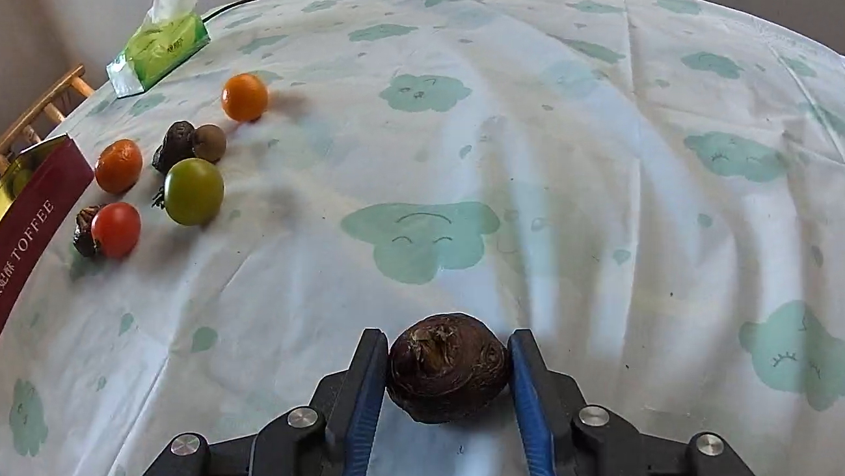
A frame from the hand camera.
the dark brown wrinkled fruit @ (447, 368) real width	34 mm
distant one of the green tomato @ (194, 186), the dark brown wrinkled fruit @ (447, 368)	the green tomato
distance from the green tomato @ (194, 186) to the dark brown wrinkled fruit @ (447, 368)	157 mm
